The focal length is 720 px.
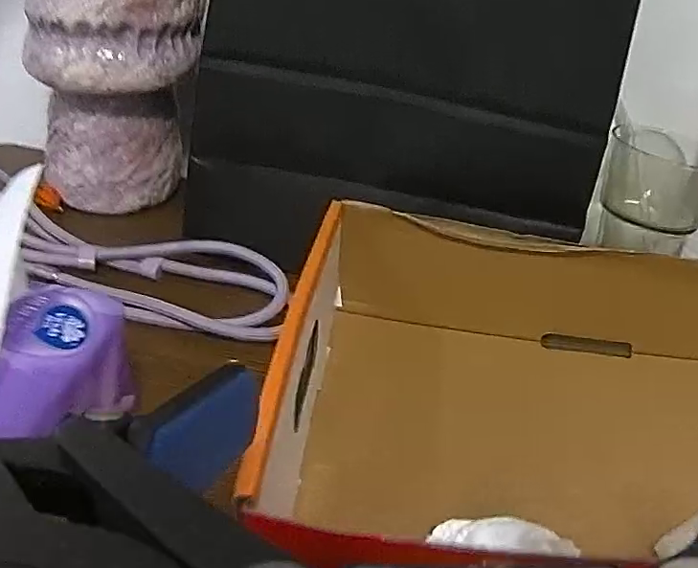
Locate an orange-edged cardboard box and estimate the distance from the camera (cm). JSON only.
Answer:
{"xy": [585, 310], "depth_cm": 41.3}

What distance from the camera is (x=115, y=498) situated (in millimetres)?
81

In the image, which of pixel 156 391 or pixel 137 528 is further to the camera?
pixel 156 391

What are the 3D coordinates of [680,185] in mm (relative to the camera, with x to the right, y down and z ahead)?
(251, -72, 500)

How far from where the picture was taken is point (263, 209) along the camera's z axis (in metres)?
0.45

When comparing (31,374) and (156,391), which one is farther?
(156,391)

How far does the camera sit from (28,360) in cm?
24.7

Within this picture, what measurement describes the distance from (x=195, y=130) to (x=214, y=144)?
0.049 feet

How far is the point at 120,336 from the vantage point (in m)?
0.29

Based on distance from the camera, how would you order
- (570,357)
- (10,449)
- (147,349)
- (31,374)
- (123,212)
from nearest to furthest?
(10,449) < (31,374) < (147,349) < (570,357) < (123,212)

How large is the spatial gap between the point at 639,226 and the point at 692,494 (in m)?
0.22

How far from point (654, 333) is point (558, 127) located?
142mm

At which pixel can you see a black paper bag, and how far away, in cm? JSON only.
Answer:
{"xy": [433, 12], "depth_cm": 39.1}

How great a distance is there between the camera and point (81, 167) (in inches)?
18.95

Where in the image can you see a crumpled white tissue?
(501, 536)

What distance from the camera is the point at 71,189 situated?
491mm

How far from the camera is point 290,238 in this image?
1.497ft

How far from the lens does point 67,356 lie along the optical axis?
25.8 cm

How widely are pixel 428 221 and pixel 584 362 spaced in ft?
0.42

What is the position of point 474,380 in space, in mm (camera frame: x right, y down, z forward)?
(68, 54, 392)
